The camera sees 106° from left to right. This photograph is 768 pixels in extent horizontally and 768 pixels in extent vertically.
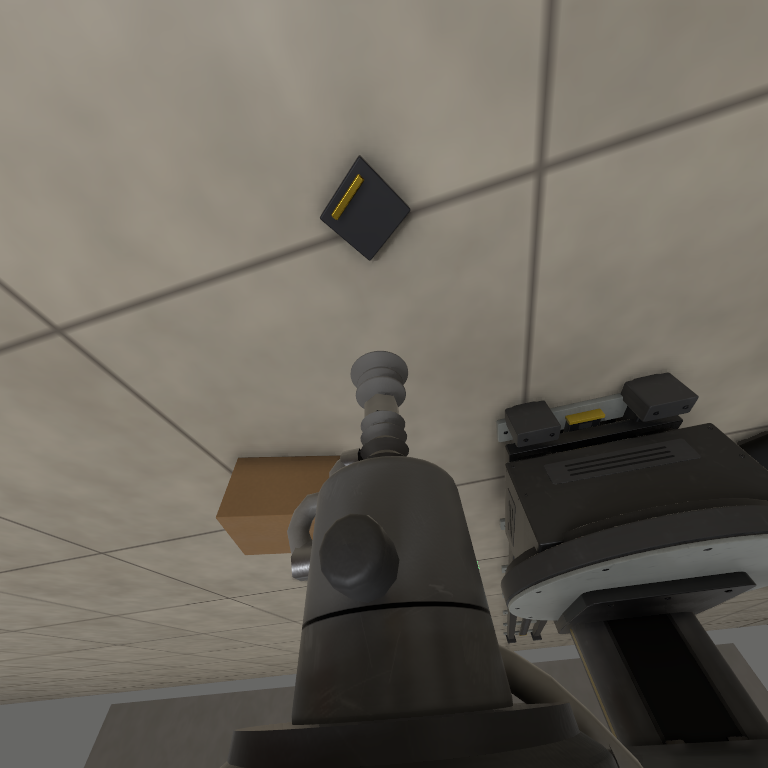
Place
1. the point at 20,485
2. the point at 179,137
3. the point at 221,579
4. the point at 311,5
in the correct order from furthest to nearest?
1. the point at 221,579
2. the point at 20,485
3. the point at 179,137
4. the point at 311,5

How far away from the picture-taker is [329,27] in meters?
0.22

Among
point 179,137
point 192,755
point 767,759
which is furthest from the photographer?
point 192,755

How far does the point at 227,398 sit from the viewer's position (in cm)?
46.8

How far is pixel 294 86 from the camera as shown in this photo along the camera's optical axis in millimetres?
239

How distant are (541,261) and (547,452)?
0.34 m

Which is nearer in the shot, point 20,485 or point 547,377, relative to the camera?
point 547,377

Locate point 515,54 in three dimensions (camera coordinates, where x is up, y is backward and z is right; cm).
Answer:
(26.8, -23.4, 10.7)

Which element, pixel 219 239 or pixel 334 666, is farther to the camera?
pixel 219 239

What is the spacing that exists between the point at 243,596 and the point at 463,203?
1599 millimetres

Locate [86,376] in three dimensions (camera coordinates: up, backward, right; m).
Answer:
(0.011, -0.424, -0.437)

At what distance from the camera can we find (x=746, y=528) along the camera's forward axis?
0.32 metres

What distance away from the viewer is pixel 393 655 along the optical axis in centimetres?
4.4

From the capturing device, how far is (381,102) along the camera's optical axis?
249mm

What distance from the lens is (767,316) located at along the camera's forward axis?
0.42 metres

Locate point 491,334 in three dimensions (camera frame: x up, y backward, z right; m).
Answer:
(0.071, -0.414, 0.154)

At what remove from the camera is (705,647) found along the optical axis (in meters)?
0.47

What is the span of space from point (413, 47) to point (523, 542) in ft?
2.15

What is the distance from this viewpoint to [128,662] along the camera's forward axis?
2314mm

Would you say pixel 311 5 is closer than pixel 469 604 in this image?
No

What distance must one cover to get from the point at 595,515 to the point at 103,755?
10.35 metres

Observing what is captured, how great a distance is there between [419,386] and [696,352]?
44.2cm

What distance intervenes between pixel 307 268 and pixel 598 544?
0.49 meters
